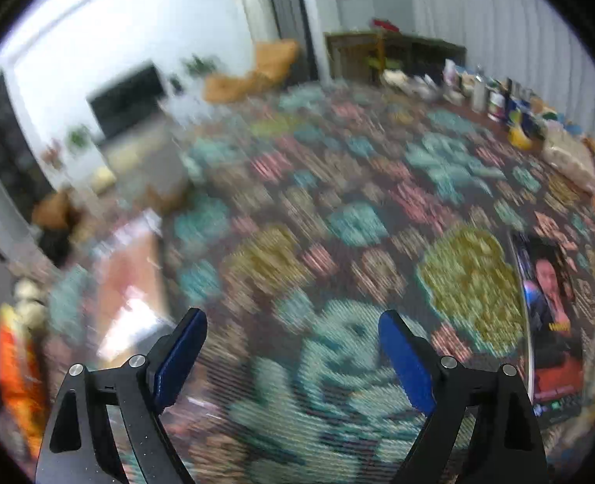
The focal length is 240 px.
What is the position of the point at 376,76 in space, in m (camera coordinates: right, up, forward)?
(0.750, 1.542, 1.782)

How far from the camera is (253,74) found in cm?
151.0

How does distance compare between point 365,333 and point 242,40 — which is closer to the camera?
point 365,333

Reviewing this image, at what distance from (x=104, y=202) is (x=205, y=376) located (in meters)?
0.38

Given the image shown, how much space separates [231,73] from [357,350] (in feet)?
10.12

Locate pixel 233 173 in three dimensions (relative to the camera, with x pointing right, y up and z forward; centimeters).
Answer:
(-7.7, 8.3, 27.7)

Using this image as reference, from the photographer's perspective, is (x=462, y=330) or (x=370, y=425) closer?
(x=370, y=425)

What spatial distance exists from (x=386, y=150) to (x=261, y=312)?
233mm

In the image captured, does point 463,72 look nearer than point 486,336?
No

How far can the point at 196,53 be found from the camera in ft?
6.37

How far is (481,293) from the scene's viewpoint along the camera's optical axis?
0.13 metres

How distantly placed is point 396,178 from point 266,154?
16.5 cm

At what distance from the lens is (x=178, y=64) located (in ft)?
6.32

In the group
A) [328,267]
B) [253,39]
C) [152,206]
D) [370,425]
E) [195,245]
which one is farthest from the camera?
[253,39]

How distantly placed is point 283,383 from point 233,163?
26.6 centimetres

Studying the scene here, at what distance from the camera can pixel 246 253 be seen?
0.607 feet

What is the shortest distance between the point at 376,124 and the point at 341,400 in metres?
0.35

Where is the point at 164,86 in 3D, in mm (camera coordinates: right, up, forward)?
(-1508, 1785, 2024)

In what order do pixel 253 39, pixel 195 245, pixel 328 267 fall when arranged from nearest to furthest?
pixel 328 267 → pixel 195 245 → pixel 253 39

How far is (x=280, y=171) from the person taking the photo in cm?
26.1

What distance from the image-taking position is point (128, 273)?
7.61 inches

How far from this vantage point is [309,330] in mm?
135

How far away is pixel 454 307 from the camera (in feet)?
0.41
